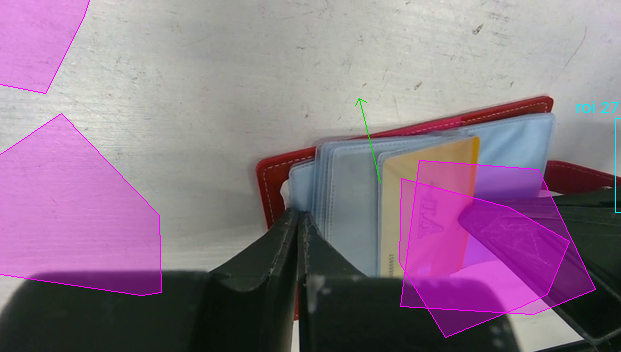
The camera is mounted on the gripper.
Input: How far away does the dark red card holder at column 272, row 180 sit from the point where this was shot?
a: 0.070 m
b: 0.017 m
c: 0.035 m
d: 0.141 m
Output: d: 0.141 m
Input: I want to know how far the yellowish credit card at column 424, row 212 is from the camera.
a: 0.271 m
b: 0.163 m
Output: b: 0.163 m
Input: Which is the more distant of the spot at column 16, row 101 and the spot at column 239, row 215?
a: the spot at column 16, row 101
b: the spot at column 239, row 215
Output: b: the spot at column 239, row 215
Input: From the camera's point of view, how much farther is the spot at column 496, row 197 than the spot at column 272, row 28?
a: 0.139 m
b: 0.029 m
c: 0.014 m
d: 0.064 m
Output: d: 0.064 m
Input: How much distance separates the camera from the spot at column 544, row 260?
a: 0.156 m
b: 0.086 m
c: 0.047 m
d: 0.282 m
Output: a: 0.156 m
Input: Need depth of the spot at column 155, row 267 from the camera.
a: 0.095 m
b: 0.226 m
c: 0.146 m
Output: c: 0.146 m
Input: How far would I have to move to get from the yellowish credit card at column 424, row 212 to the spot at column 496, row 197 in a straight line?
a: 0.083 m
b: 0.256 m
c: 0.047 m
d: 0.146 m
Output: c: 0.047 m
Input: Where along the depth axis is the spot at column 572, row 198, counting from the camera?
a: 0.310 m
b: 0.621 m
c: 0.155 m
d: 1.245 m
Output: c: 0.155 m
